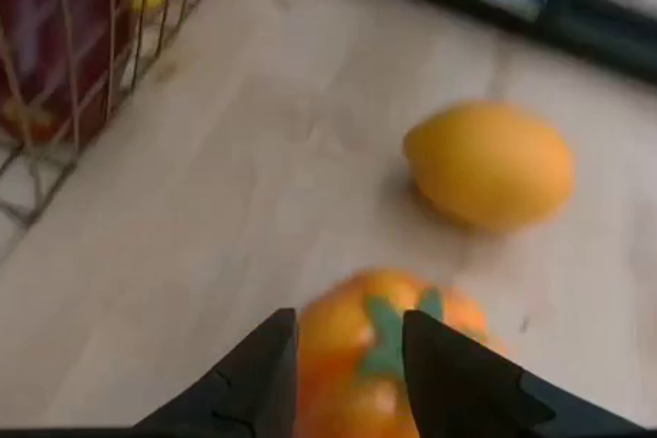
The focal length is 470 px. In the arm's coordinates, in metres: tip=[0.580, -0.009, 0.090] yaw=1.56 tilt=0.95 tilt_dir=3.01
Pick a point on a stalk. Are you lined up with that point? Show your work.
Stalk: pixel (386, 336)
Going straight down, the gripper lands at: (326, 374)
Gap right in the picture ~ 0.018 m
Gap up in the picture ~ 0.010 m
Picture right, in the arm's axes = (cos(yaw), sin(yaw)) = (cos(1.56), sin(1.56)) = (0.011, 1.000)
Picture up, in the arm's axes = (-sin(yaw), cos(yaw)) = (-1.000, 0.011)
Move = gap right * picture right + gap up * picture up = 0.018 * (0.011, 1.000) + 0.010 * (-1.000, 0.011) = (-0.010, 0.018) m
Goal = tip + move = (0.580, -0.009) + (-0.010, 0.018) = (0.570, 0.009) m
Length of the move = sqrt((-0.010)**2 + 0.018**2) = 0.021 m
Lined up (within 0.02 m)? 0.021 >= 0.02, so no
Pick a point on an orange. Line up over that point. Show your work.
Orange: pixel (487, 162)
Going straight down, the gripper lands at: (326, 374)
Gap right in the picture ~ 0.076 m
Gap up in the picture ~ 0.102 m
Picture right, in the arm's axes = (cos(yaw), sin(yaw)) = (cos(1.56), sin(1.56)) = (0.011, 1.000)
Picture up, in the arm's axes = (-sin(yaw), cos(yaw)) = (-1.000, 0.011)
Move = gap right * picture right + gap up * picture up = 0.076 * (0.011, 1.000) + 0.102 * (-1.000, 0.011) = (-0.101, 0.077) m
Goal = tip + move = (0.580, -0.009) + (-0.101, 0.077) = (0.479, 0.068) m
Length of the move = sqrt((-0.101)**2 + 0.077**2) = 0.127 m
Lined up already (within 0.02 m)? 0.127 >= 0.02, so no
